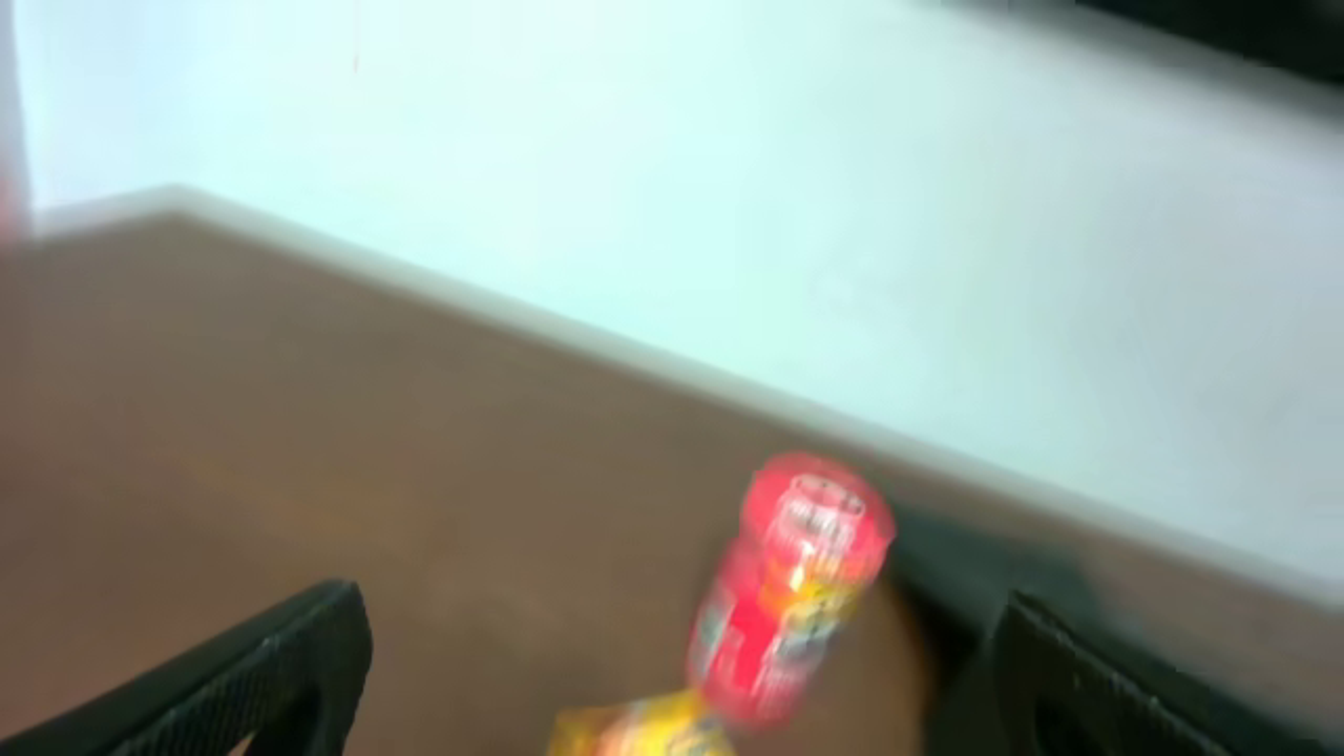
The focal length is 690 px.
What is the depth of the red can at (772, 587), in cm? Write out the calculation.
Physical span ≈ 6.4 cm
Edges: (720, 565), (843, 619)
Span in the image = √((843 - 720)² + (619 - 565)²) = 134 px
Depth = focal length · physical span / span in the image = 690 · 6.4 / 134 = 33.0 cm
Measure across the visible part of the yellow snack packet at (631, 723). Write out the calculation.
Physical span ≈ 7.9 cm
Edges: (557, 723), (719, 723)
Span in the image = 719 - 557 = 162 px
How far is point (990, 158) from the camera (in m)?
0.556
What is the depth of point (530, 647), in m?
0.338
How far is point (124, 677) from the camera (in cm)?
26.6
